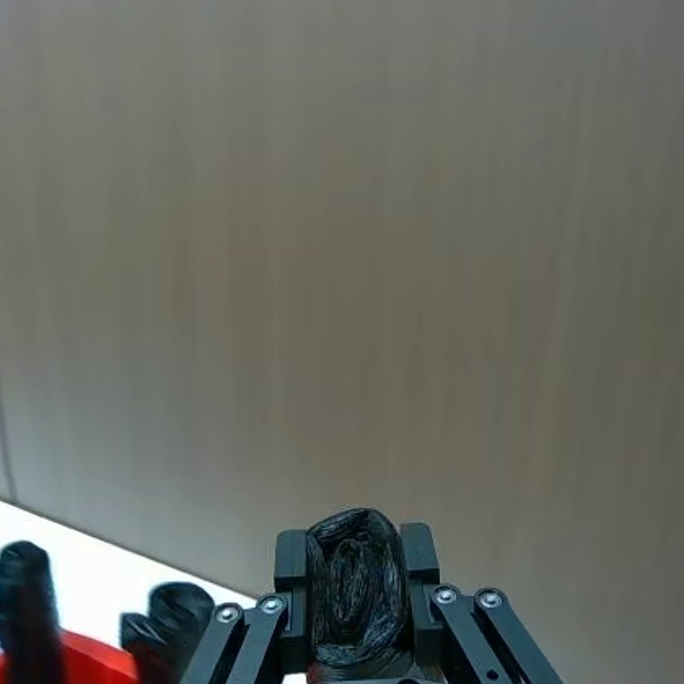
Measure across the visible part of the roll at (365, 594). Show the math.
Real size ~ 2.2 cm
Edges: (308, 596), (408, 594)
Size in pixels = sqrt((408 - 308)**2 + (596 - 594)**2) = 100 px
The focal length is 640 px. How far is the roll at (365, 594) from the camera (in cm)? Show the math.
Distance = focal length * real size / size in pixels = 640 * 2.2 / 100 = 14.1 cm
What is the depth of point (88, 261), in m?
0.568
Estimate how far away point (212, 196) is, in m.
0.491
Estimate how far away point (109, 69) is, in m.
0.498
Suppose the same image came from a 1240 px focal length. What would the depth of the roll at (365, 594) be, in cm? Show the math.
Distance = focal length * real size / size in pixels = 1240 * 2.2 / 100 = 27.3 cm
